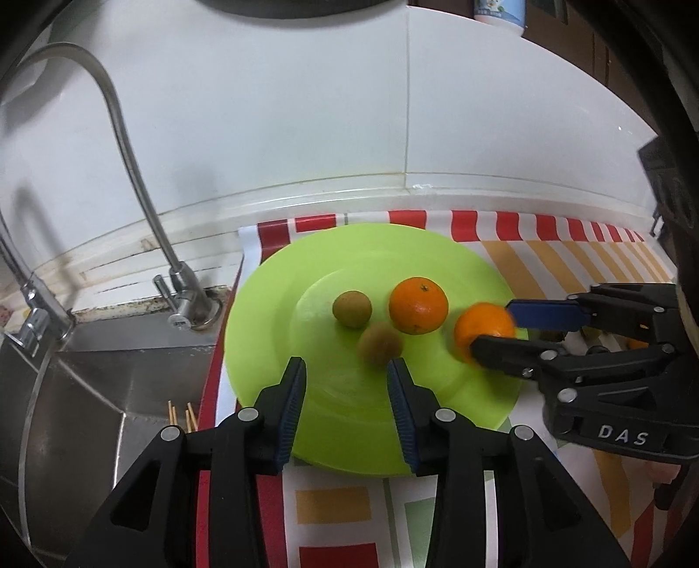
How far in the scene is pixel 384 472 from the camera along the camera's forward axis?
0.363ft

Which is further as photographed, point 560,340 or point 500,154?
point 500,154

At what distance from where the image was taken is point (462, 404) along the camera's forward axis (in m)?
0.139

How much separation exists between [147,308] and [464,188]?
38.3cm

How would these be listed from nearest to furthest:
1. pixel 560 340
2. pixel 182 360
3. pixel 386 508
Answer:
pixel 386 508, pixel 560 340, pixel 182 360

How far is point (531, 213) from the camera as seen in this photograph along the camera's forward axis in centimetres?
27.7

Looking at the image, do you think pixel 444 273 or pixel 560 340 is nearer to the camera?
pixel 560 340

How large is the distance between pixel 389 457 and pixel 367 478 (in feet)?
0.073

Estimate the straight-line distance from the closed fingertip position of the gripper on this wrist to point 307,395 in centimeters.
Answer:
4.0

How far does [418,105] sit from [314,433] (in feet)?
0.907

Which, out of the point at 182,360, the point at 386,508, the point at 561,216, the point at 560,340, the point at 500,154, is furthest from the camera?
the point at 561,216

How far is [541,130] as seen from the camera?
0.211 meters

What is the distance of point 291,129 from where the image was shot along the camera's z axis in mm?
208

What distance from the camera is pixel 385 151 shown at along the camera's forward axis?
0.235 m

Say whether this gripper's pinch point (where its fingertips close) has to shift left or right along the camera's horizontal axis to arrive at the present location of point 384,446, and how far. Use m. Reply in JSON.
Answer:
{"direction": "right", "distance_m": 0.020}

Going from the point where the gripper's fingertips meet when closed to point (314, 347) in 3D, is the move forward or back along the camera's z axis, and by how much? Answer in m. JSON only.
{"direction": "forward", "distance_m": 0.051}

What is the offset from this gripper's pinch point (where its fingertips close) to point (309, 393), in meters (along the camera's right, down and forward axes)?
(-0.022, 0.024, 0.024)

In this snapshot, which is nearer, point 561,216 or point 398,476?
point 398,476

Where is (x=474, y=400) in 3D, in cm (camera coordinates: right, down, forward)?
(7.6, 6.2, 13.9)

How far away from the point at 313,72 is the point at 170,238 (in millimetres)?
228

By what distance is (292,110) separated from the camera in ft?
0.640

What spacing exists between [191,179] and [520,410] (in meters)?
0.349

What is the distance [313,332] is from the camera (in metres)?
0.189

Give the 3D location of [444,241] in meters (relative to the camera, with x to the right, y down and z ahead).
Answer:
(0.091, -0.051, 0.234)

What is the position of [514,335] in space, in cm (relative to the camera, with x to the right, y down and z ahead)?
(9.9, 2.3, 13.5)

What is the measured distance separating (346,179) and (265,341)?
0.175 m

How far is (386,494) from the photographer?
4.59 inches
